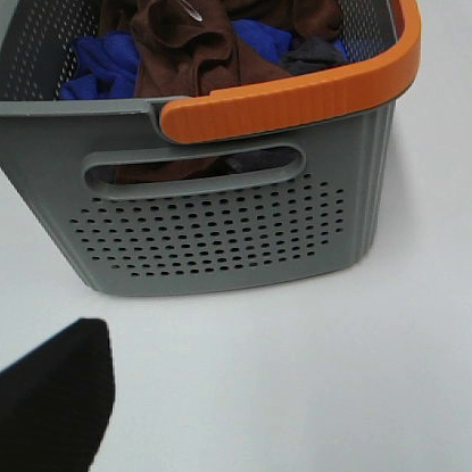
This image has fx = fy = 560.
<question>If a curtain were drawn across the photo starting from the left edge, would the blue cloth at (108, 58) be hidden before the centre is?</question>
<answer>yes</answer>
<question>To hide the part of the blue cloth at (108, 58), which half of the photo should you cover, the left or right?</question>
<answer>left</answer>
